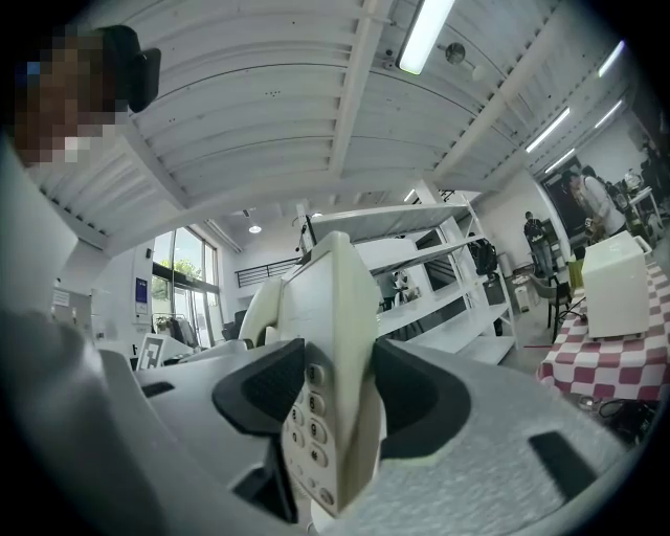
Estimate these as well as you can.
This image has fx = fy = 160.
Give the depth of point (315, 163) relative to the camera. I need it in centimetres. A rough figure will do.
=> 186 cm
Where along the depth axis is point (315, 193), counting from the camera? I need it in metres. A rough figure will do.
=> 2.02 m
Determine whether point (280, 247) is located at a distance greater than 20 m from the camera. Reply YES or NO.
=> NO
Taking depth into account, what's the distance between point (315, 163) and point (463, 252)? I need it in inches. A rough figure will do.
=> 94 in
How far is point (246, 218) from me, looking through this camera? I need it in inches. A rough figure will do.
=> 257 in
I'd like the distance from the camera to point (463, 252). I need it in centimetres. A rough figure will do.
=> 187 cm
